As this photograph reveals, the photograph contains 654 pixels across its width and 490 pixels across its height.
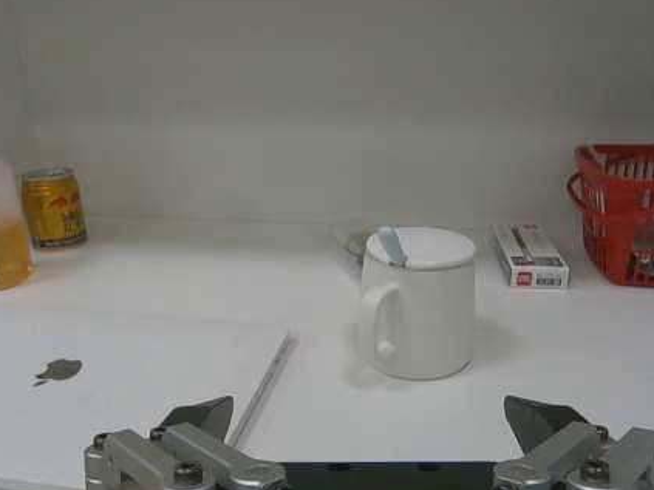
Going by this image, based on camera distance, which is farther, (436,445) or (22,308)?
(22,308)

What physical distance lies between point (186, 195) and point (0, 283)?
280 mm

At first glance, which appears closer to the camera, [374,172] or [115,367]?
[115,367]

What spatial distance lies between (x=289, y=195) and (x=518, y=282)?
33.7 cm

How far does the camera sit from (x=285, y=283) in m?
0.642

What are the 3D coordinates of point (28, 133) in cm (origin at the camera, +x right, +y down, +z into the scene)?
(-40.8, -15.2, 84.5)

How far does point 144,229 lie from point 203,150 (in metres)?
0.131

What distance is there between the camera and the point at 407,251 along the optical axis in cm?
45.2

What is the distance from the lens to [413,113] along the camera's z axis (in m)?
0.756

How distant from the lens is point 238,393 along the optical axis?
430mm

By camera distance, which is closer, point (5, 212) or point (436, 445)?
point (436, 445)

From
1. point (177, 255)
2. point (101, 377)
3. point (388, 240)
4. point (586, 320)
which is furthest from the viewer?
point (177, 255)

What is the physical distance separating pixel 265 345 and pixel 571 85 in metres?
0.483

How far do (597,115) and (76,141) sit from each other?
678 millimetres

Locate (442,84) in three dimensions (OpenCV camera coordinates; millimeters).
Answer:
(140, -193, 738)

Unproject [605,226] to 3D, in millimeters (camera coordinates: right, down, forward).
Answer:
(280, -19, 605)

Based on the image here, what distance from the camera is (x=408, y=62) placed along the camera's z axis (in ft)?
2.416

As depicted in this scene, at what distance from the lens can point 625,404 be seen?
42.6 cm

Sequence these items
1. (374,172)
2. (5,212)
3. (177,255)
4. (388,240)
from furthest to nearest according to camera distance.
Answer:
(374,172), (177,255), (5,212), (388,240)

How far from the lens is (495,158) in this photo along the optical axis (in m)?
0.757

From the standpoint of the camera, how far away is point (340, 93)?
2.507ft

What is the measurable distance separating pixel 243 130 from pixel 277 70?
0.090m

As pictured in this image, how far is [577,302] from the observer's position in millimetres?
585
